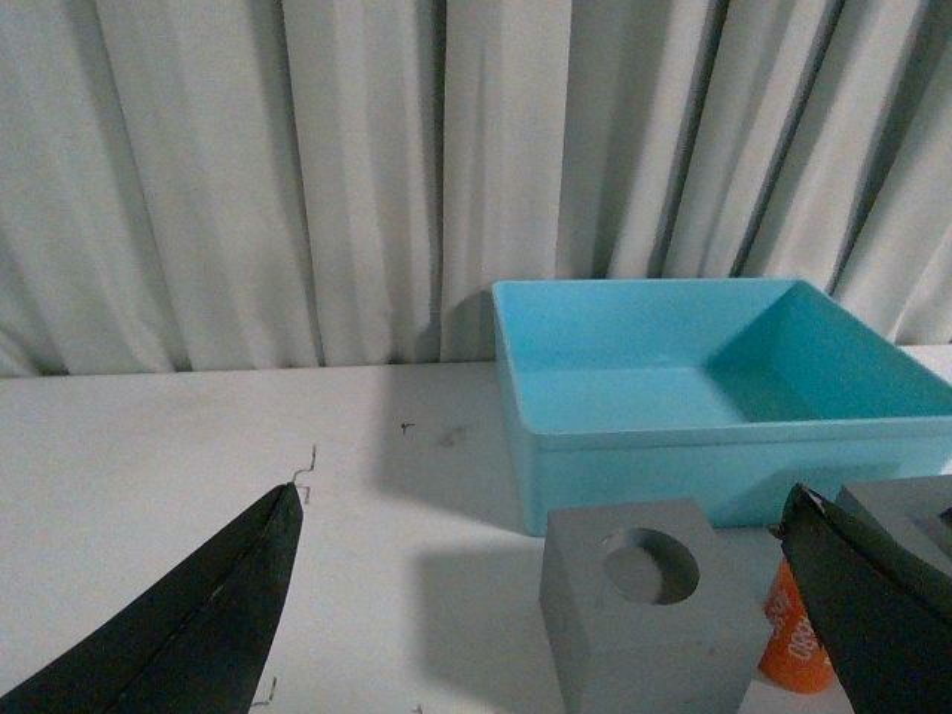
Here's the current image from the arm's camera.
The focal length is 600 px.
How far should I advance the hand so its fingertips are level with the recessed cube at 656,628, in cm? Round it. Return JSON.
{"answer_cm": 10}
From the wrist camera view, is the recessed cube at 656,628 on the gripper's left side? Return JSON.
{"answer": false}
